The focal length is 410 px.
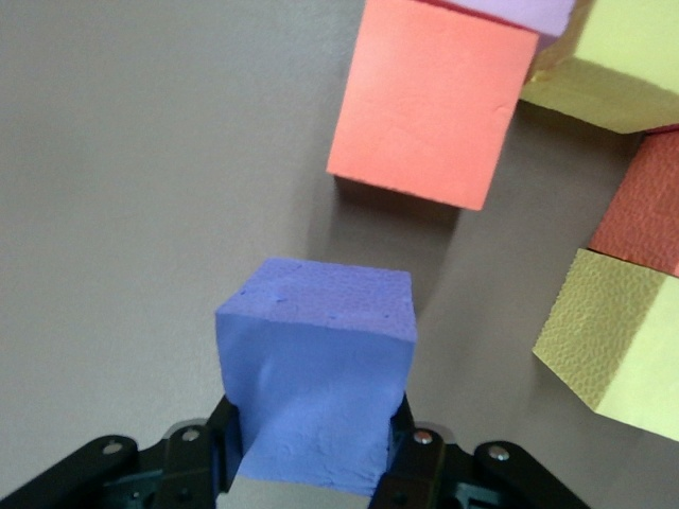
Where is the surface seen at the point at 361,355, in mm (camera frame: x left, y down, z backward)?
(-5, 29, -122)

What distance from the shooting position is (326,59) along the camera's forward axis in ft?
0.637

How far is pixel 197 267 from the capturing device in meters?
0.216

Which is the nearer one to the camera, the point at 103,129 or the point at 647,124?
the point at 647,124

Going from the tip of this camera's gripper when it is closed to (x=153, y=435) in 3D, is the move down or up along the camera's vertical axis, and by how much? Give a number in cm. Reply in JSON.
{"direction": "down", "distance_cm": 4.0}

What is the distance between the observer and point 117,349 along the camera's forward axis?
22.7cm

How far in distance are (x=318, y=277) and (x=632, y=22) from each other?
138 millimetres

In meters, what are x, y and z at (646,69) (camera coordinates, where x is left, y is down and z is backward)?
(-0.102, -0.064, -0.137)

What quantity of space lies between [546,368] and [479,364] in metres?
0.037

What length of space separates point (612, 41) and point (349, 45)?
4.23 inches

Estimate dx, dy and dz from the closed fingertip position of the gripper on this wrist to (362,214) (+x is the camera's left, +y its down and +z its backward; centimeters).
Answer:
(-2.0, -8.5, -4.4)

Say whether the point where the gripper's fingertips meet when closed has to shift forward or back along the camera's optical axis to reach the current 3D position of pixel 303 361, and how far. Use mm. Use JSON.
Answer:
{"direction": "back", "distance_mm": 40}

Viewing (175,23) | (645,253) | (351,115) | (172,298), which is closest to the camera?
(351,115)

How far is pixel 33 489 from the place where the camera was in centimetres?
9.2

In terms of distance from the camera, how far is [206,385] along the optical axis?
9.04 inches

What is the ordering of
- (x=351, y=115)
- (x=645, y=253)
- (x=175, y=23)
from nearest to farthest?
(x=351, y=115)
(x=645, y=253)
(x=175, y=23)

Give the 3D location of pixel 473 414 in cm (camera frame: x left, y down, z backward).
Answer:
(-7.2, 8.6, -22.7)

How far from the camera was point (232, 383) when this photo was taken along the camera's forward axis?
13.0cm

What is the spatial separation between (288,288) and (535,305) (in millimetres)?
138

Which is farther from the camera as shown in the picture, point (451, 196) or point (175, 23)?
point (175, 23)

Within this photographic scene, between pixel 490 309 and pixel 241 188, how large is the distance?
14.3cm

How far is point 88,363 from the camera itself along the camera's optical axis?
0.754 feet

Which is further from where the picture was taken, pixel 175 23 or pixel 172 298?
pixel 172 298

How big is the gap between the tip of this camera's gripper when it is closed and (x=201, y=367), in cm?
9.3

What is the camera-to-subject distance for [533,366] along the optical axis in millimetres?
220

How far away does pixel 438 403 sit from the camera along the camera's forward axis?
22.6 centimetres
